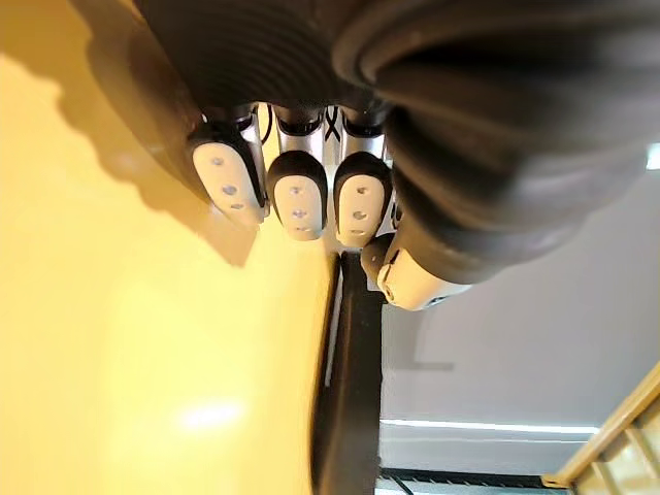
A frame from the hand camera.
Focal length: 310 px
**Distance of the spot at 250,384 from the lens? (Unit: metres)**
roughly 0.128 metres

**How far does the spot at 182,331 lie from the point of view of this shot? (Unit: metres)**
roughly 0.090 metres

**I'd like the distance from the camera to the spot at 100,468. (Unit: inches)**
roughly 2.5 inches

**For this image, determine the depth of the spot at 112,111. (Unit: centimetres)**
roughly 7.1 centimetres

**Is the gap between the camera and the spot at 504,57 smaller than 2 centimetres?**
nope

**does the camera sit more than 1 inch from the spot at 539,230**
yep

